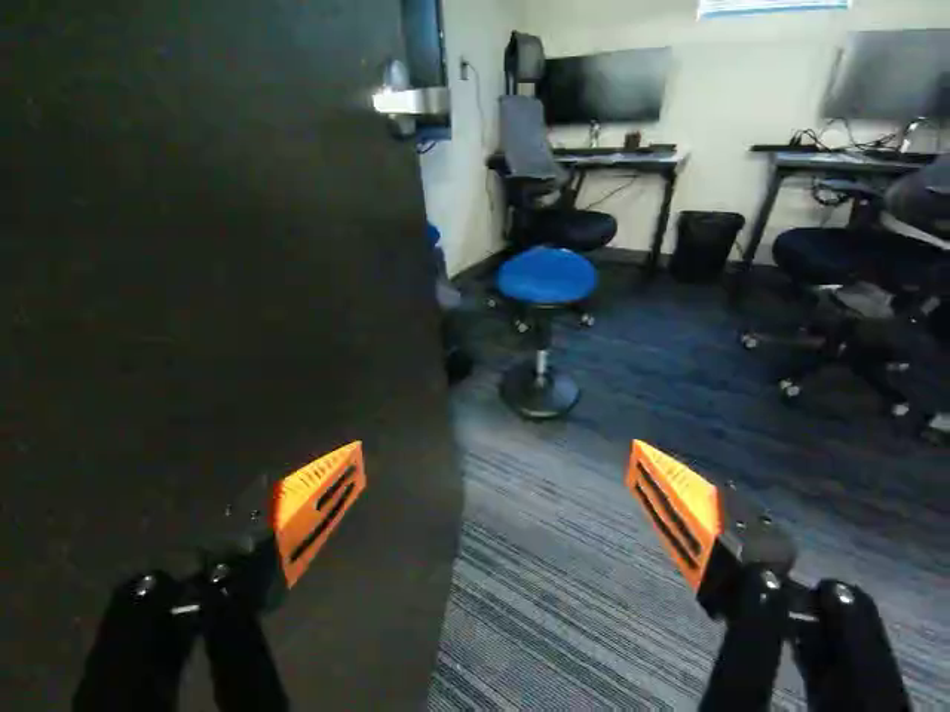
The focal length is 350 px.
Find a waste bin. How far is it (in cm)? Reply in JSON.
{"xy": [705, 244], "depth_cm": 230.3}
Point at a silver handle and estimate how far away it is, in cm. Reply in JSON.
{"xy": [413, 103], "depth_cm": 43.3}
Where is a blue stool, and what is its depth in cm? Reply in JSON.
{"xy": [545, 278], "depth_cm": 111.7}
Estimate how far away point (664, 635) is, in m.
0.802
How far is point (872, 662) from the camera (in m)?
0.080
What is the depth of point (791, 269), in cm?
137.1
